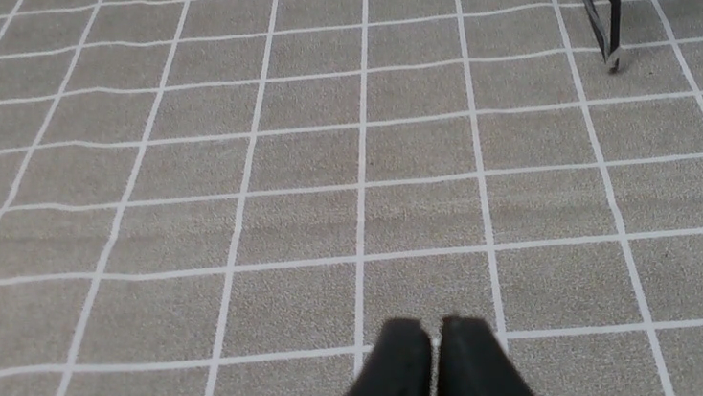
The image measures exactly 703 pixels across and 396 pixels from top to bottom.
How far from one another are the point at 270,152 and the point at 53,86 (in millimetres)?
128

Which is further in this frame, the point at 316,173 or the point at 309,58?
the point at 309,58

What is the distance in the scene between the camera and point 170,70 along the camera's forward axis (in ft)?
1.399

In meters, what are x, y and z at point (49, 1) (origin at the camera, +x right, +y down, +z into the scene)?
(-0.166, -0.109, 0.490)

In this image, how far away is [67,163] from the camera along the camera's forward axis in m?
0.382

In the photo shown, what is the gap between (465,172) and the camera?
1.131ft

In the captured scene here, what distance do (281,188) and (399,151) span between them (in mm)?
52

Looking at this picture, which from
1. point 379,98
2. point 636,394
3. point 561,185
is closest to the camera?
point 636,394

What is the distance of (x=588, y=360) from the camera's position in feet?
0.898

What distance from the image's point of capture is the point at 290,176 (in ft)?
1.173

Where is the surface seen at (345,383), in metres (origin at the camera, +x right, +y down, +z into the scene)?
(-0.002, 0.059, 0.281)

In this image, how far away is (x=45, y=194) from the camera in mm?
369

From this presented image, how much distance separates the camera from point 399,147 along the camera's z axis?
36.1 centimetres

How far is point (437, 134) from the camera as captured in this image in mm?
364

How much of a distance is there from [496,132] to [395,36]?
0.298 ft

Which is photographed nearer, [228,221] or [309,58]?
[228,221]

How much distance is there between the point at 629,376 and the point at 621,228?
2.50 inches

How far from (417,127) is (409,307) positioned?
0.098 meters

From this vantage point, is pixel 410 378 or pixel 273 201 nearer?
pixel 410 378

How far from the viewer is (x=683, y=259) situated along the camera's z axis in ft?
0.974

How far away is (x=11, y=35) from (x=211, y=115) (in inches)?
5.71

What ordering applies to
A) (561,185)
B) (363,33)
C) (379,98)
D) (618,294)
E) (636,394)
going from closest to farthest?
(636,394), (618,294), (561,185), (379,98), (363,33)

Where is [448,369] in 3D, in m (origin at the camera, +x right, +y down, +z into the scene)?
(0.011, 0.020, 0.099)
